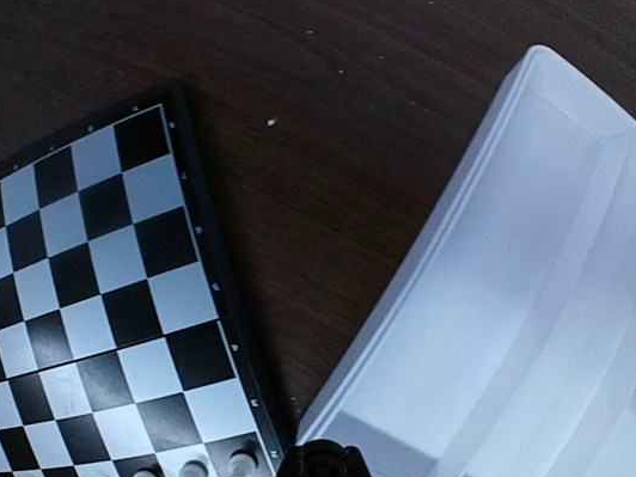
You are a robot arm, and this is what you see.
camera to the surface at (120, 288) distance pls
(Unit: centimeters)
Somewhere near 20.7 cm.
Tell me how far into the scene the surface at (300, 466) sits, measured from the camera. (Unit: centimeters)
I'd say 8.0 cm.
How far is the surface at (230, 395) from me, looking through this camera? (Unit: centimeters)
Depth: 20.2 cm.
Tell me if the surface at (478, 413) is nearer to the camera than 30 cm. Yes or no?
yes
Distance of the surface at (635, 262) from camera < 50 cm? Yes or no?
yes
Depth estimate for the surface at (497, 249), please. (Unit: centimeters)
It's about 22.2 cm away.
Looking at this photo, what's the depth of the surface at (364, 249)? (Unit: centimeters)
22.5 cm or so.
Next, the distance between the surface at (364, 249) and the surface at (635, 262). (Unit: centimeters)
Straight line: 19.3 cm.
